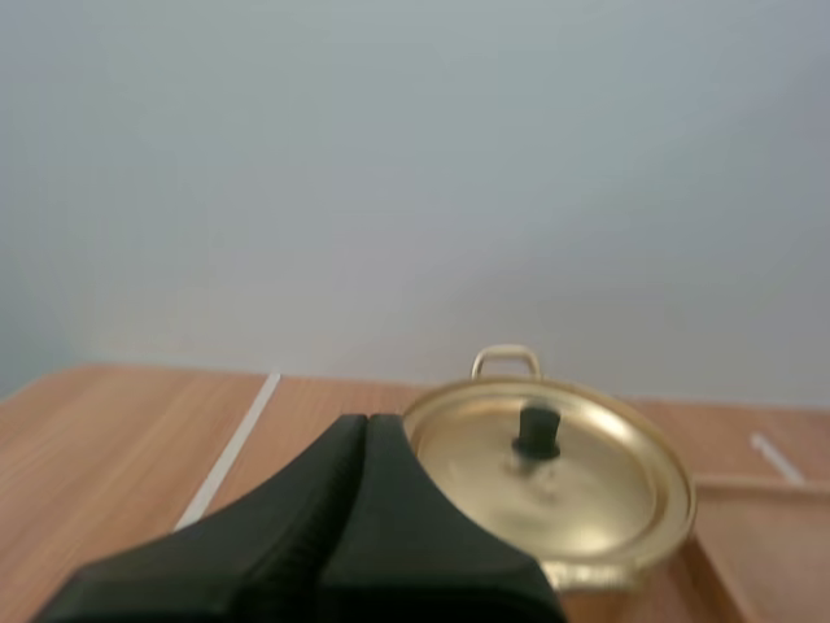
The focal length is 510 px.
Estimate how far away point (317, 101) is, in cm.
40.6
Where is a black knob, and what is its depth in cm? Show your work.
Location: (534, 444)
Endpoints: (535, 460), (537, 405)
Apparent size = sqrt((537 - 535)**2 + (460 - 405)**2) = 55 px
Real size ~ 3.0 cm
Depth = focal length * real size / apparent size = 510 * 3.0 / 55 = 27.8 cm
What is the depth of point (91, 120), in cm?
41.6
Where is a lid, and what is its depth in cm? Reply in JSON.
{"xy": [554, 466], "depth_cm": 27.5}
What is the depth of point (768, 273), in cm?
45.1
